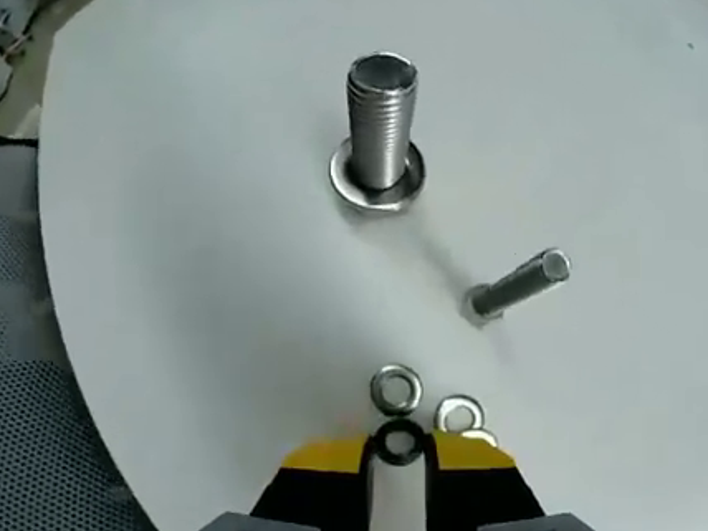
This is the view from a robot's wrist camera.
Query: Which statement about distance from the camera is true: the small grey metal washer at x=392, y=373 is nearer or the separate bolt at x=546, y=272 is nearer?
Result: the separate bolt is nearer
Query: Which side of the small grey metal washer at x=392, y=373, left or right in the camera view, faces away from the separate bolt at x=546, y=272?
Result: left
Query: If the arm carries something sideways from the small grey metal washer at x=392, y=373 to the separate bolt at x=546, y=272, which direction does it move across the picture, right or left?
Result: right
